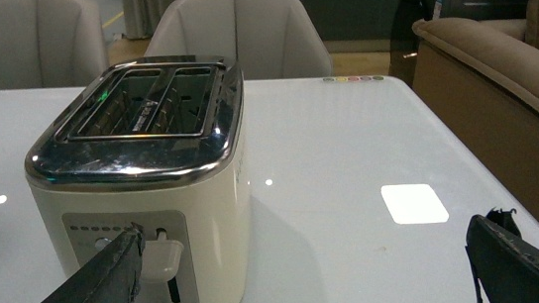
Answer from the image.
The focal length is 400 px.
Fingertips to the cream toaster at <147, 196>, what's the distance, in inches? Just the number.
7

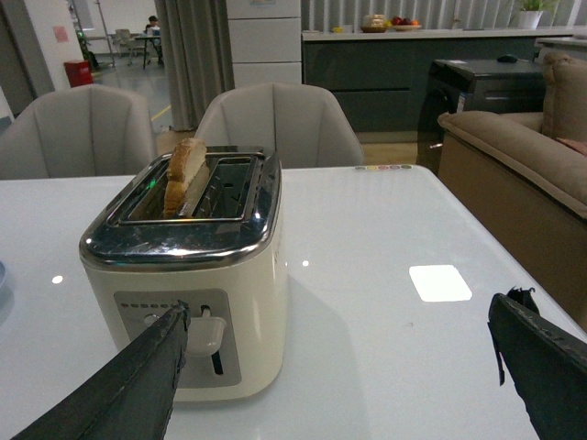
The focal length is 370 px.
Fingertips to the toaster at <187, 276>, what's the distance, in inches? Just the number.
7

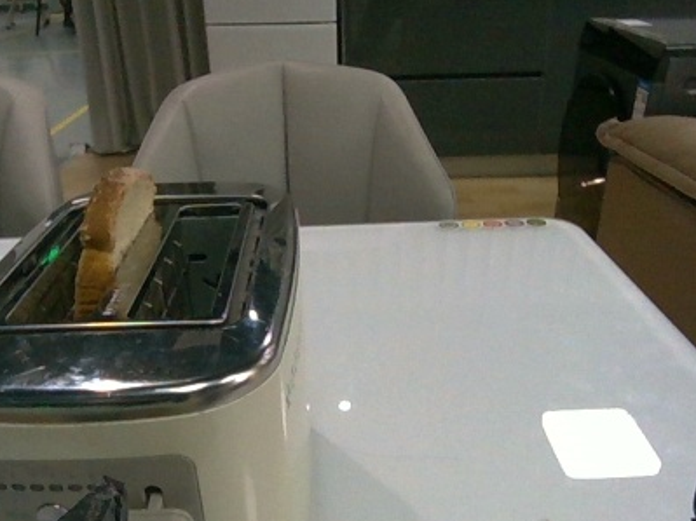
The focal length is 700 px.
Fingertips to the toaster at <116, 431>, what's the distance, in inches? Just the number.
7

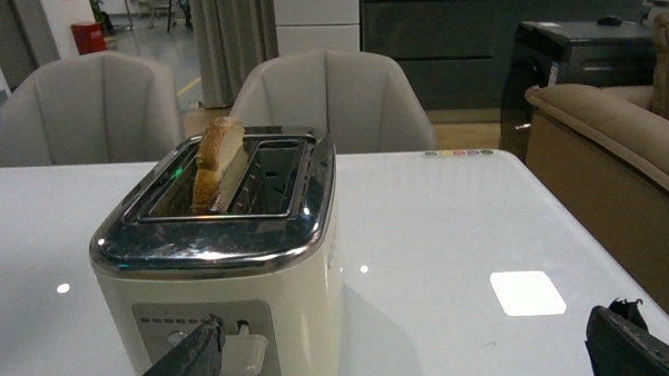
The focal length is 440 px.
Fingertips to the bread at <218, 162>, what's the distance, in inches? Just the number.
11

